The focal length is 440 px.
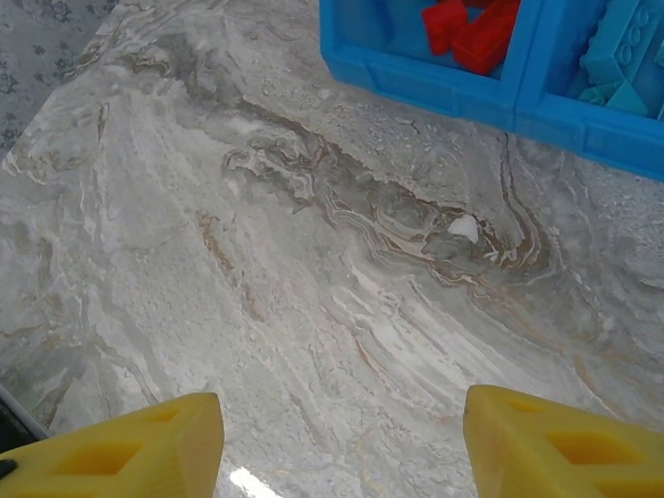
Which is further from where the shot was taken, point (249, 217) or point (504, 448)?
point (249, 217)

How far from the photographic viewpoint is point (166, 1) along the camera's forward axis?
20.60 inches

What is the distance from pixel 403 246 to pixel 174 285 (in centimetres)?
19.6

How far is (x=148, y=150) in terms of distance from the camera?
1.455 feet

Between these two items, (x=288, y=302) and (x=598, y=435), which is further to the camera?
(x=288, y=302)

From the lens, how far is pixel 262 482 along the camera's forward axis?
0.969 feet

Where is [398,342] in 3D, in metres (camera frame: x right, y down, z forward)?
(0.045, 0.062, 0.297)

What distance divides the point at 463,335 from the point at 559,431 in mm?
221

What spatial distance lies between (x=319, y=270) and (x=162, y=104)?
0.878 feet

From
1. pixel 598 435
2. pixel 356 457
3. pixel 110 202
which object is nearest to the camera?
pixel 598 435

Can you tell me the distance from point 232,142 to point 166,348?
0.191 meters

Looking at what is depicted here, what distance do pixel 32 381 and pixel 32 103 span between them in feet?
1.204

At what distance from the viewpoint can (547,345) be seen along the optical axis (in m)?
0.266

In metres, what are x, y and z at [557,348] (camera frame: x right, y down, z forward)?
(0.136, 0.060, 0.264)

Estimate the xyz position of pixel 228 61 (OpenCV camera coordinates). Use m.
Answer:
(-0.105, -0.191, 0.449)

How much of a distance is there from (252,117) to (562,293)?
298mm

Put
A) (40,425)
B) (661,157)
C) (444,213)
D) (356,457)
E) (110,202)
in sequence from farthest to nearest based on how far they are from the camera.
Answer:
(110,202), (40,425), (444,213), (356,457), (661,157)

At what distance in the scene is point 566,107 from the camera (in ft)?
0.833

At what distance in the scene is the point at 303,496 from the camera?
284 mm

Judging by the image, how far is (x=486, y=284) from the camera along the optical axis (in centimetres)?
29.0

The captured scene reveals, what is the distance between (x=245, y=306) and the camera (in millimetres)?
345

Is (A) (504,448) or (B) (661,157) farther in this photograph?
(B) (661,157)

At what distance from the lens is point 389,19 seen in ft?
1.209
